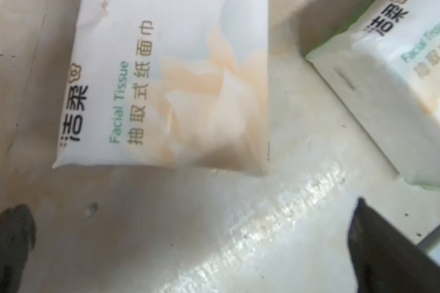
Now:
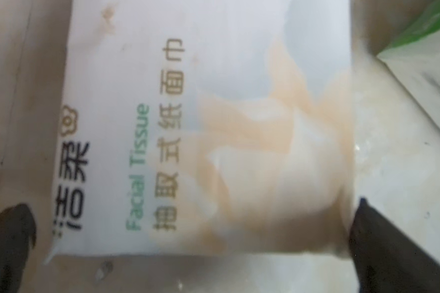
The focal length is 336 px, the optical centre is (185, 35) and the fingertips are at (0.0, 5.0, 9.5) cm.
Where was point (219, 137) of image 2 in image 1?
[173, 84]
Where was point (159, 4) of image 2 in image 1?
out of view
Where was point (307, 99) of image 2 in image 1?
[234, 63]
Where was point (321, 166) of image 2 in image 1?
[242, 108]
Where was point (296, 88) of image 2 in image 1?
[226, 56]
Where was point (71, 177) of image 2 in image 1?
[75, 108]
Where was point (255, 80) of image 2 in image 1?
[198, 49]
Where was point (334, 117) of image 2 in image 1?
[253, 78]
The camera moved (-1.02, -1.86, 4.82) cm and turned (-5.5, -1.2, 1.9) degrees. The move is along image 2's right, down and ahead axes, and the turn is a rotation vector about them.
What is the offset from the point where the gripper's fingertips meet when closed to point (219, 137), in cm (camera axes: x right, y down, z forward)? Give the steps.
In image 1: (173, 84)
Lens distortion: small
With the camera's turn undone = (173, 84) rotated by (5.5, 1.2, -1.9) degrees = (181, 52)
Disparity in y = 52 - 137 = -85 px
Pixels from centre = 52 - 35 = 17 px
Depth = (focal length * move down - pixels from centre * move ahead) / disparity = (336 * (-1.86) - 17 * 4.82) / (-85) = (-624.96 - 81.94) / (-85) = -706.9 / (-85) = 8.3 cm
Right of the camera = (x - centre x) * depth / focal length = (219 - 185) * 8.3 / 336 = 0.8 cm
Down from the camera = (y - centre y) * depth / focal length = (137 - 35) * 8.3 / 336 = 2.5 cm
From the fingertips = (right, down, depth) - fingertips = (0.8, 2.5, 8.3) - (0.0, 5.0, 9.5) = (0.8, -2.5, -1.2) cm
Between the fingers? no
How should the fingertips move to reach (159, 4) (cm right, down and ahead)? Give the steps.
In image 1: out of view, so can't triangulate
Depth by eye ~ 9.4 cm
Right of the camera = (x - centre x) * depth / focal length = (159 - 185) * 9.4 / 336 = -0.7 cm
Down from the camera = (y - centre y) * depth / focal length = (4 - 35) * 9.4 / 336 = -0.9 cm
From the fingertips = (right, down, depth) - fingertips = (-0.7, -0.9, 9.4) - (0.0, 5.0, 9.5) = (-0.7, -5.9, -0.1) cm
Between the fingers? no
